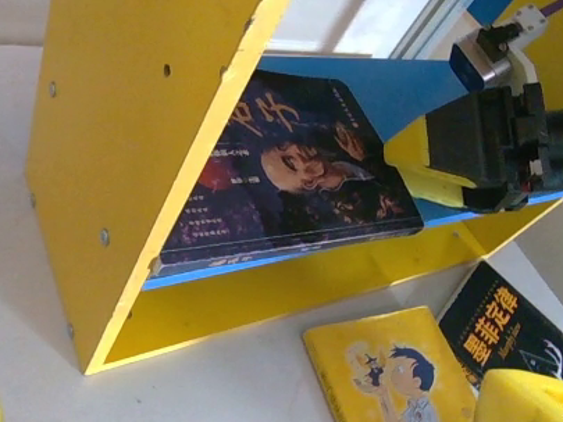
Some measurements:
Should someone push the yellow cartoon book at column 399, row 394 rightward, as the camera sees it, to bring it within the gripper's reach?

No

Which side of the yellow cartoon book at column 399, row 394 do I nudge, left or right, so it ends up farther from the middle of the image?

Left

